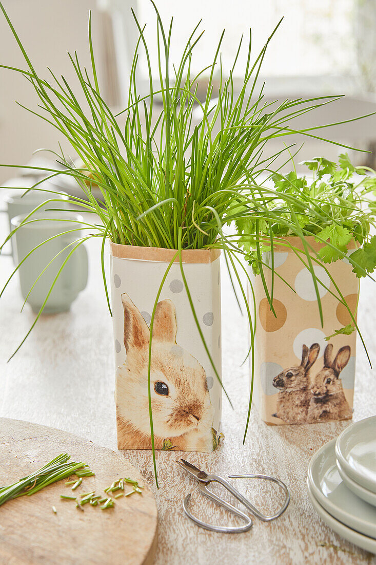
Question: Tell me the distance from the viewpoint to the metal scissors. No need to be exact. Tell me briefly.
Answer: That's 24 in.

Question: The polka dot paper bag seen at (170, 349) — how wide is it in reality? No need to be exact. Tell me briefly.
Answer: Roughly 3 in.

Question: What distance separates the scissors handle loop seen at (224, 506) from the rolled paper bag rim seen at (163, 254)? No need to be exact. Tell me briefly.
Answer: The distance is about 8 in.

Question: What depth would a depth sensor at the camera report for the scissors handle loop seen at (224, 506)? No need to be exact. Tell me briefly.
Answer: I'd estimate 24 in.

